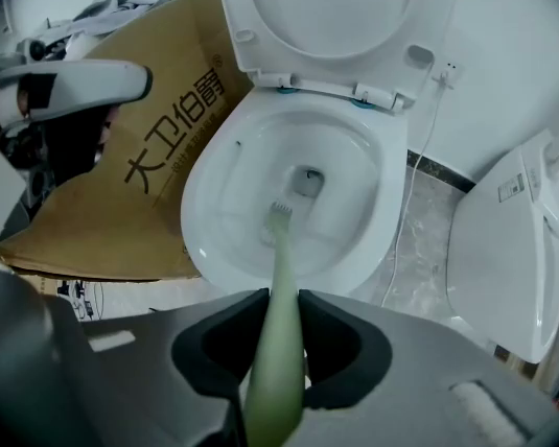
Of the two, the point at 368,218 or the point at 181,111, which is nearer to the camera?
the point at 368,218

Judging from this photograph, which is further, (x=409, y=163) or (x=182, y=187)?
(x=409, y=163)

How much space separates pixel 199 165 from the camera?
10.65 inches

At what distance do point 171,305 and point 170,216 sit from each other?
1.773 feet

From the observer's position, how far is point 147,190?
0.962 feet

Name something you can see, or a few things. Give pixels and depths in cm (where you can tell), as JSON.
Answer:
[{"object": "bowl", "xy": [223, 193], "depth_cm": 31.1}, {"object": "toilet brush handle", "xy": [276, 360]}]

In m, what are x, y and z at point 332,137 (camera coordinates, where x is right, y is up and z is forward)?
(0.122, 0.198, 0.322)

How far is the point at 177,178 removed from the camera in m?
0.35

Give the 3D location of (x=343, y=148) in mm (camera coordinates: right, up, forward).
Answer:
(146, 172, 325)

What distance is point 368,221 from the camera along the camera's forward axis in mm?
205

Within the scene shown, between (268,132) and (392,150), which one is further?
(268,132)

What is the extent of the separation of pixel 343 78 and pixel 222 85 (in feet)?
1.03

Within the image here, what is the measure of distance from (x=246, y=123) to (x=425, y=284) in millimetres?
811

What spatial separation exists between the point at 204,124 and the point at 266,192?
24.7 centimetres

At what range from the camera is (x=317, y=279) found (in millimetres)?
191

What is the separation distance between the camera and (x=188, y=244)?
0.23m

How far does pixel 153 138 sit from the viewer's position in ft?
0.83

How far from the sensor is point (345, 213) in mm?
326
